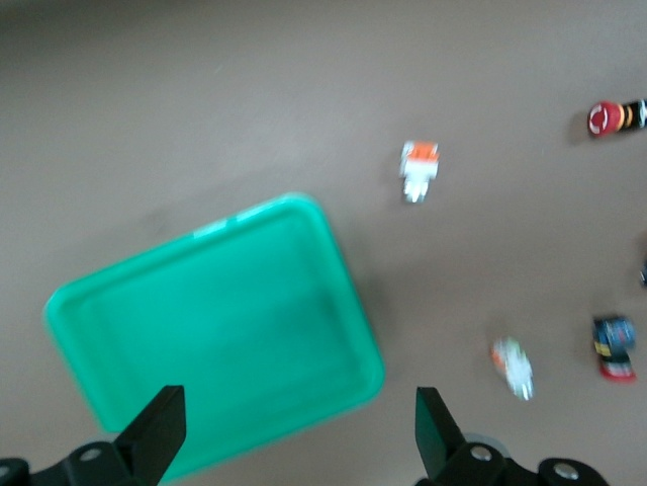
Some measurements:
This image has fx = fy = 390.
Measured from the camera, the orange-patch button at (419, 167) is 0.450 m away.
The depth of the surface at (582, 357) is 0.514 m.
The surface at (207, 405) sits 0.494 m from the camera.
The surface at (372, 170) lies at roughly 0.464 m from the camera.
